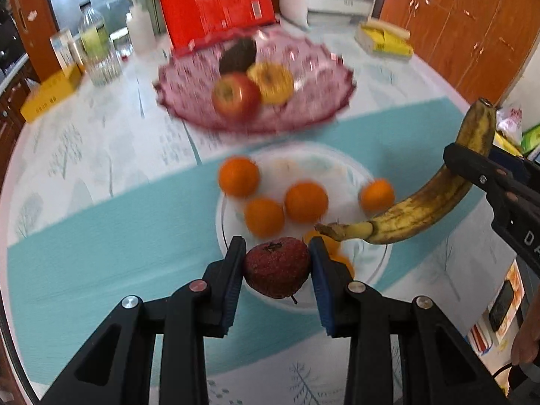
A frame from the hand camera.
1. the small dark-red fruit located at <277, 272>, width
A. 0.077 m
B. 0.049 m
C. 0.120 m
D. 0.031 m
D.
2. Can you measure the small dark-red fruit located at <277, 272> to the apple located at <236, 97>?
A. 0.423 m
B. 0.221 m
B.
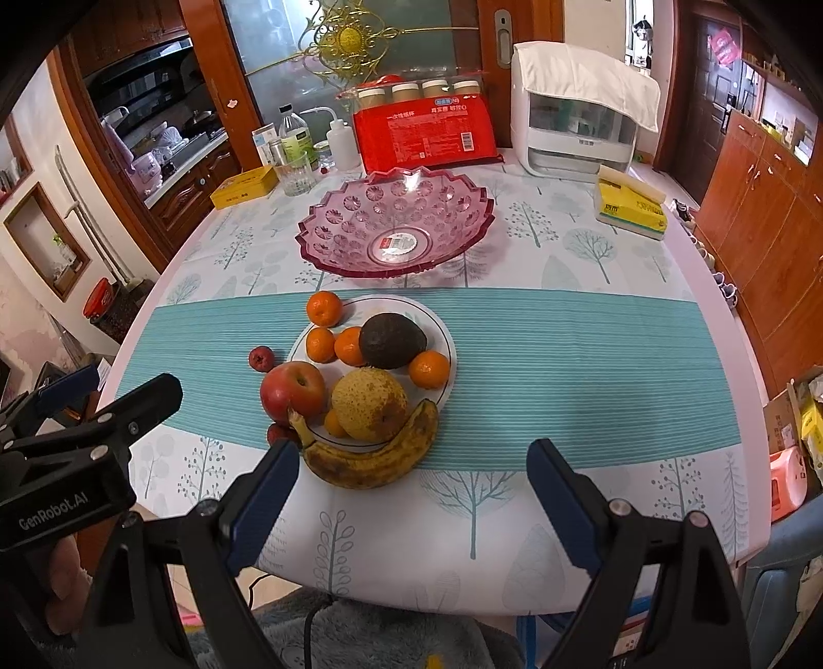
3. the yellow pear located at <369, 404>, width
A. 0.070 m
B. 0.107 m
A.
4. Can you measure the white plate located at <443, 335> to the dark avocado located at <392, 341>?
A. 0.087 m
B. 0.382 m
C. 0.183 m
A.
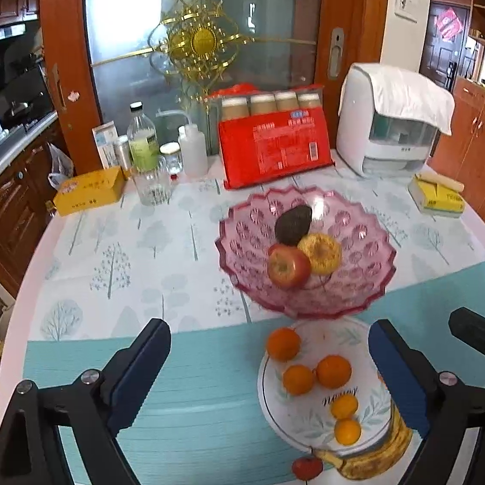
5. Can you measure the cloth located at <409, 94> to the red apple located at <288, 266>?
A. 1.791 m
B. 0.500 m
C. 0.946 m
B.
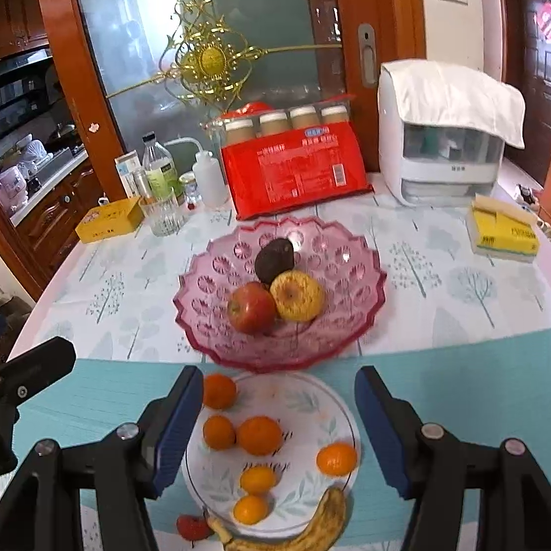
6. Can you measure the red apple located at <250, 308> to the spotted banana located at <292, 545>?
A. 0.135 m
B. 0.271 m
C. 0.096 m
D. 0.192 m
B.
